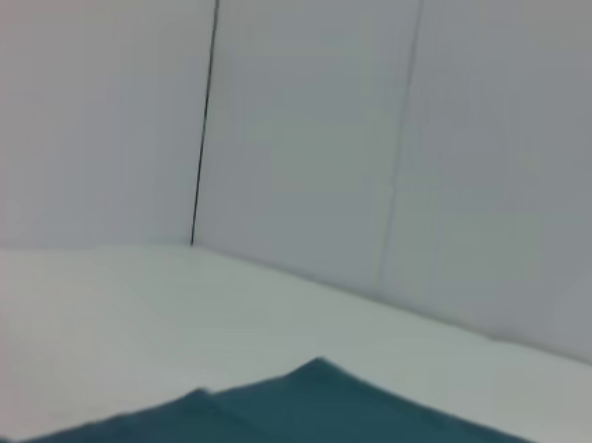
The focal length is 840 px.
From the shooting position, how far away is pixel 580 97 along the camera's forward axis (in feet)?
3.303

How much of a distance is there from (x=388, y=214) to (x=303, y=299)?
173 mm

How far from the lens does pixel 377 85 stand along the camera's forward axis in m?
1.206

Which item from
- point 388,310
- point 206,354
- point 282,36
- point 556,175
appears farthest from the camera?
point 282,36

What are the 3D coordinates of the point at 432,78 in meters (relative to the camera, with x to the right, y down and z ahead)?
(0.182, -0.190, 1.147)

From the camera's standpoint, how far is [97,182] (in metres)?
1.305

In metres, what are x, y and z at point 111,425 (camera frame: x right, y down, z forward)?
(-0.130, 0.144, 0.588)

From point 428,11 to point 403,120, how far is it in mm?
145

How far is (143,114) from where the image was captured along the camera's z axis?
1.347m

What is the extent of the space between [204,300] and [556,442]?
489 mm

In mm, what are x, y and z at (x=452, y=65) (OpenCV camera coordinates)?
(203, -203, 1127)

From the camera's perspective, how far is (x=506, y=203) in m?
1.070

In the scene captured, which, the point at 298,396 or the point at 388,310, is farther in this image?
the point at 388,310

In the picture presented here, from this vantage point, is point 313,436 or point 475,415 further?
point 475,415

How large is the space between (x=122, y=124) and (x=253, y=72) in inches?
8.81

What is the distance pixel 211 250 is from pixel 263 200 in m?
0.140

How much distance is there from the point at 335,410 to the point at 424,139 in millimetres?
565

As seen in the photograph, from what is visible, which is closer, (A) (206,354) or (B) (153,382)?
(B) (153,382)

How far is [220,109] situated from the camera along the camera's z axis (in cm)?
141.6

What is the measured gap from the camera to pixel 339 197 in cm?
125.6

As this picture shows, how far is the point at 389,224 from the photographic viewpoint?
47.03 inches

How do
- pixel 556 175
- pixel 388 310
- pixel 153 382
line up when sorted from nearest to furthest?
pixel 153 382
pixel 556 175
pixel 388 310

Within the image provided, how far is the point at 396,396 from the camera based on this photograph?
2.357 feet
